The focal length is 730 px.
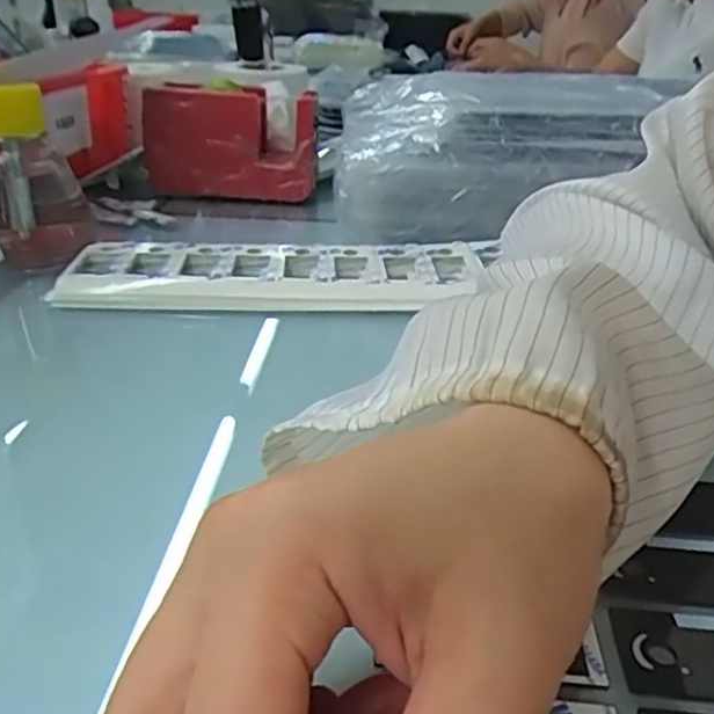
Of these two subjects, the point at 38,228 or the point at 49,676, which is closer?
the point at 38,228

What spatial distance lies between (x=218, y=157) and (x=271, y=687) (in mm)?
481

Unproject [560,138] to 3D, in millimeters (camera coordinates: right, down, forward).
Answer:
(124, -133, 444)

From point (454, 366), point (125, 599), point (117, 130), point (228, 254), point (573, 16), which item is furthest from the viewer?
point (573, 16)

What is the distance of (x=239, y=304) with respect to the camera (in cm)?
38.4

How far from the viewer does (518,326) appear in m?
0.178

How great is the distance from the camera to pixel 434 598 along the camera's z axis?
0.130m

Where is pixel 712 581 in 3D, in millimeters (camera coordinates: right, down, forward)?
(108, 68, 222)

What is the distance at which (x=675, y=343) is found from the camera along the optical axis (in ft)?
0.669

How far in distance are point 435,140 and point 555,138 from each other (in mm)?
73

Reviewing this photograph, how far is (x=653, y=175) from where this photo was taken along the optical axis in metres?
0.307

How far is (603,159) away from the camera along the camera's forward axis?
0.446 m

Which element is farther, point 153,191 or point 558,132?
point 153,191

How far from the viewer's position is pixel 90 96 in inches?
23.77

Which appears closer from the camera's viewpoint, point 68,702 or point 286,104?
point 286,104

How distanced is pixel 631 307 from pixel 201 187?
429mm

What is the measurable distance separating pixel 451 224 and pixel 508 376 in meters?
0.297

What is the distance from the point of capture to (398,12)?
7.326 feet

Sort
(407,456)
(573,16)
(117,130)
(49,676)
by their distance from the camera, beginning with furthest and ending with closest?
(573,16) → (49,676) → (117,130) → (407,456)

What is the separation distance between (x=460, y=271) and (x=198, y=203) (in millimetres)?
239

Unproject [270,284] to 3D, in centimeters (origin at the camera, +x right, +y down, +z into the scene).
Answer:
(-4.7, -3.9, 39.4)

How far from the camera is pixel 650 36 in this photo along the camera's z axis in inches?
45.85

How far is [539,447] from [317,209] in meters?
0.432
